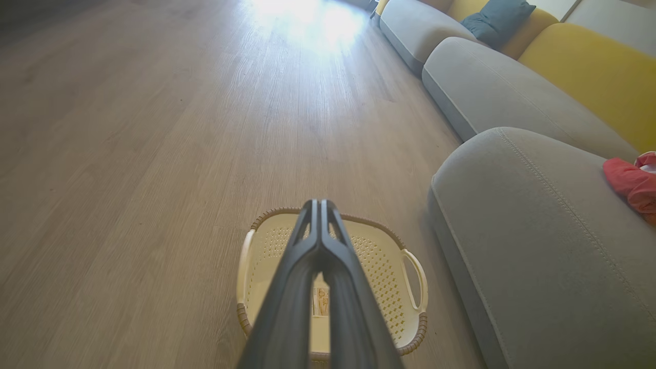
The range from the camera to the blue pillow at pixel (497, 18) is 1.605 m.
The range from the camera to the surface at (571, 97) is 1.091 m.
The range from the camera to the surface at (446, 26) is 1.571 m.
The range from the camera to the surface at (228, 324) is 0.440 m.
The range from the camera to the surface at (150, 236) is 0.507 m.
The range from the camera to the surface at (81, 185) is 0.533 m.
